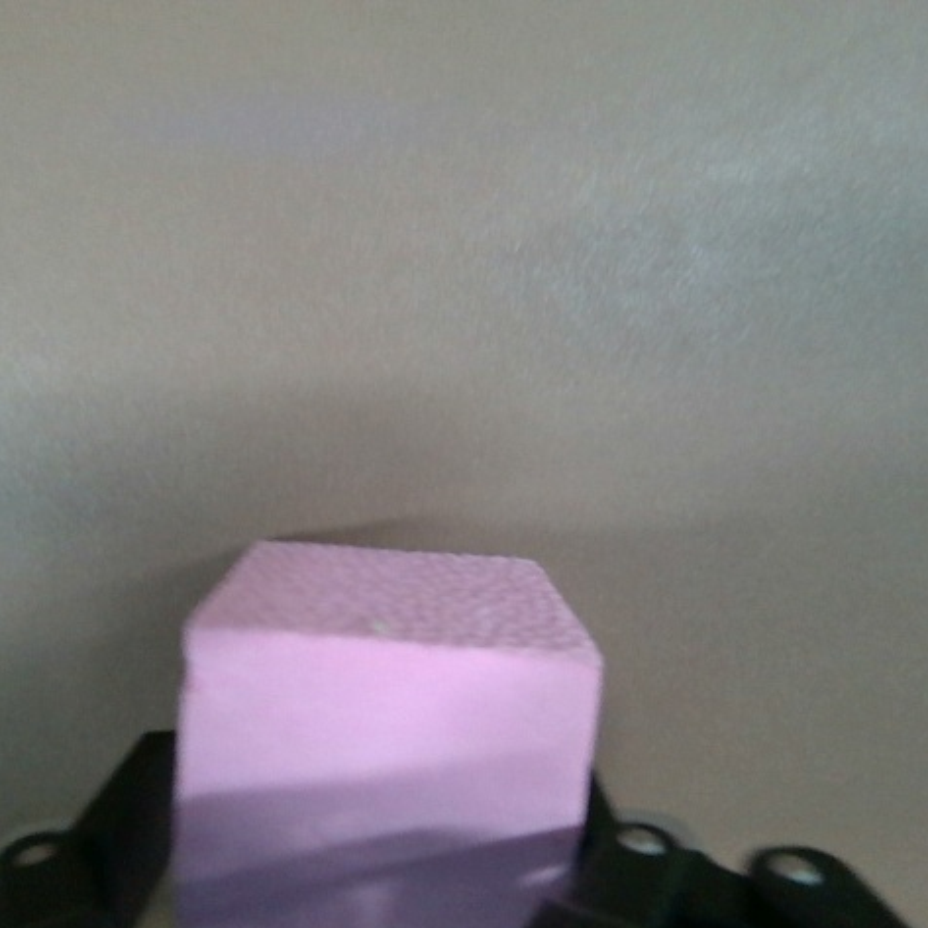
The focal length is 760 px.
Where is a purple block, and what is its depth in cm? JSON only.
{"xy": [391, 707], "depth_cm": 10.3}
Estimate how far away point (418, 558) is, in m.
0.157
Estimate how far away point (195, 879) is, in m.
0.108
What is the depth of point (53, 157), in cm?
15.0
